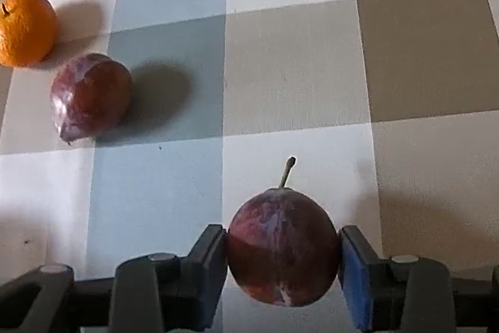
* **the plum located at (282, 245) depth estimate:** 12.6 centimetres
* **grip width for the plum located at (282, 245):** 3.4 centimetres
